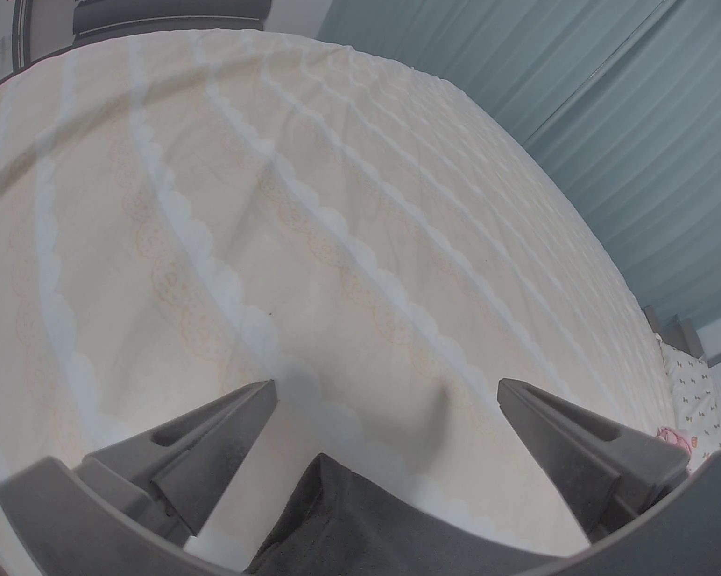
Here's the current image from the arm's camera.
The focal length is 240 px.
depth from camera for the surface at (407, 226)
18.9 cm

Estimate the distance from the camera to the surface at (195, 241).
11.3 cm

What is the direct line distance between the surface at (364, 295) and the surface at (195, 241)?
9.7 cm

Report the point-to-point distance between the surface at (279, 153) and the surface at (407, 226).
11.7 cm

For my depth test, please say which of the surface at (542, 382) and the surface at (375, 121) is the farther object.
the surface at (375, 121)

